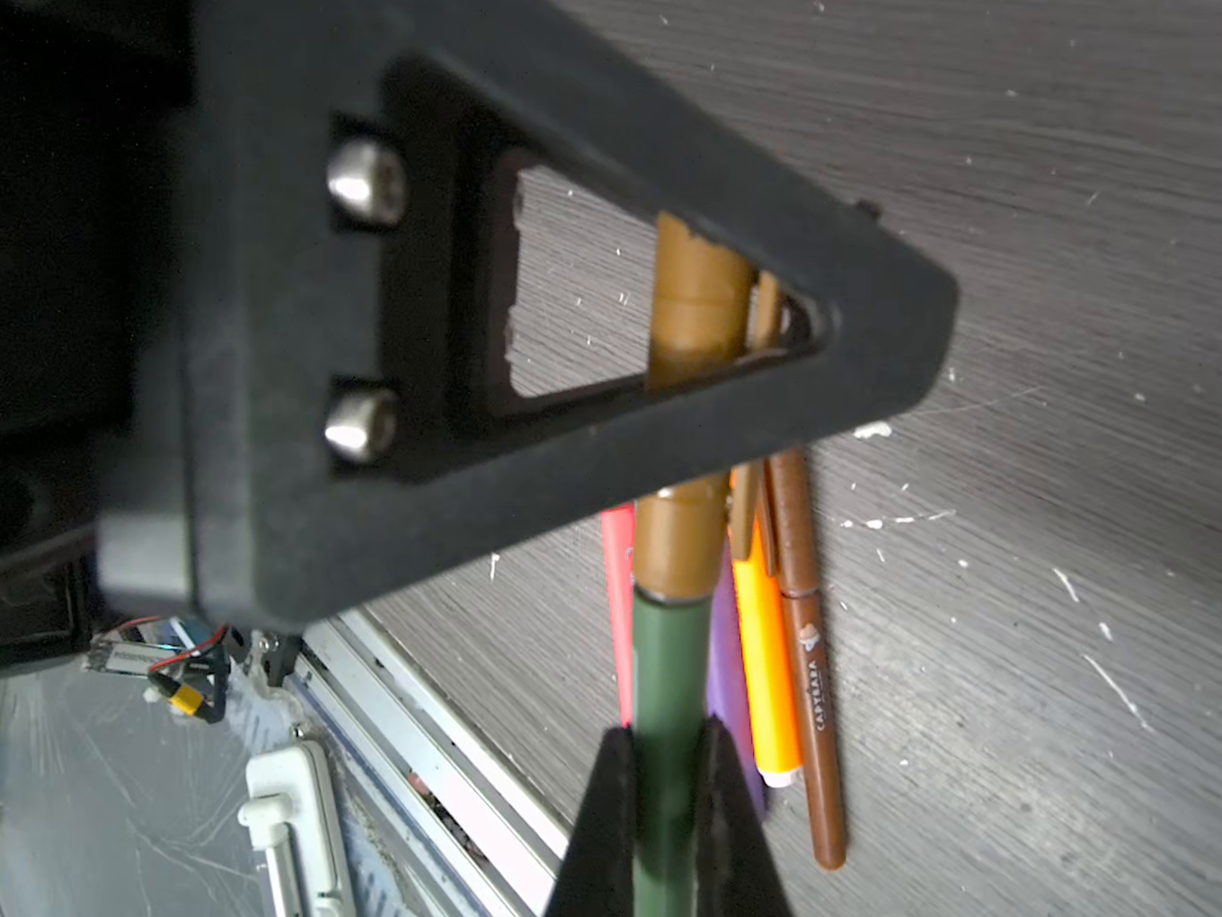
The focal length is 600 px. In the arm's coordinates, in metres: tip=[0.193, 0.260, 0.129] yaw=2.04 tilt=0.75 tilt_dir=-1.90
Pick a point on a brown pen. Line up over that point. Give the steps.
Brown pen: pixel (795, 580)
Spot straight below the gripper: (860, 593)
Gap right in the picture ~ -0.017 m
Gap up in the picture ~ 0.005 m
Picture right, in the arm's axes = (cos(yaw), sin(yaw)) = (cos(2.04), sin(2.04)) = (-0.452, 0.892)
Picture up, in the arm's axes = (-sin(yaw), cos(yaw)) = (-0.892, -0.452)
Move = gap right * picture right + gap up * picture up = -0.017 * (-0.452, 0.892) + 0.005 * (-0.892, -0.452) = (0.003, -0.017) m
Target = tip + move = (0.193, 0.260) + (0.003, -0.017) = (0.196, 0.243) m
Distance to move = sqrt(0.003**2 + (-0.017)**2) = 0.017 m
Lined up before the move (within 0.02 m)? 0.017 < 0.02, so yes
